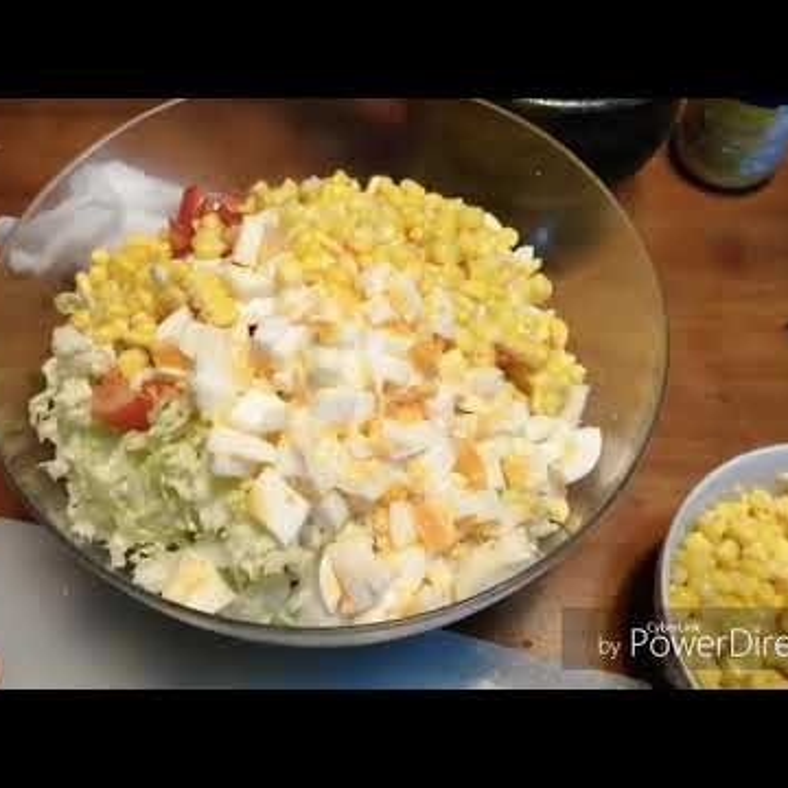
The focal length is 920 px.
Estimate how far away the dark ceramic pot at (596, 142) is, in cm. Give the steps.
Edge pixels: (504, 103), (677, 103)
Actual size ≈ 7.1 cm
Apparent size = 677 - 504 = 173 px
Depth = focal length × actual size / apparent size = 920 × 7.1 / 173 = 37.8 cm
